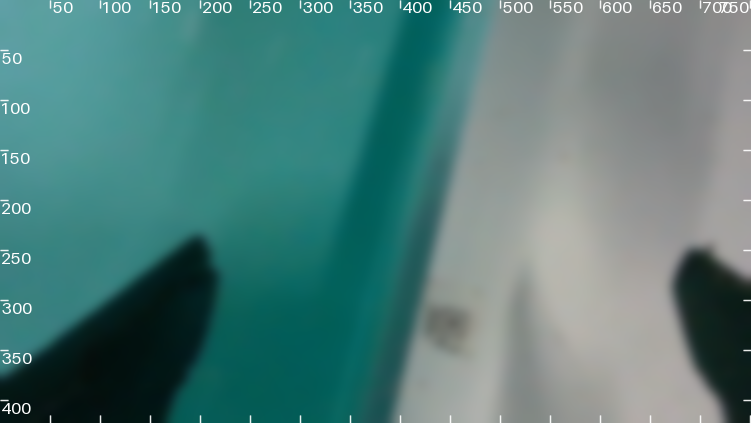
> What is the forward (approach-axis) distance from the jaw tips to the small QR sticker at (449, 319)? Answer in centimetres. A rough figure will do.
4 centimeters
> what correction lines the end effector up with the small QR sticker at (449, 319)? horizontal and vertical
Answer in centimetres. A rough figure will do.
Right 1 centimeter, down 6 centimeters
